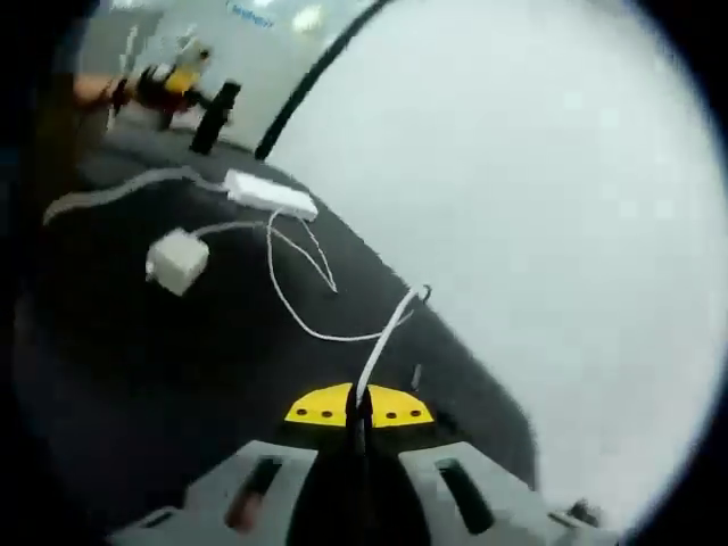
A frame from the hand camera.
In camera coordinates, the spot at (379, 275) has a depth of 0.537 meters.
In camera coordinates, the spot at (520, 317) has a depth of 0.472 meters.
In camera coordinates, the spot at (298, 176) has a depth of 0.834 meters.
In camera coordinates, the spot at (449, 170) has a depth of 0.562 meters.
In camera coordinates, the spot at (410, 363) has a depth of 0.315 meters.
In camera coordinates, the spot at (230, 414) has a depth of 0.119 meters.
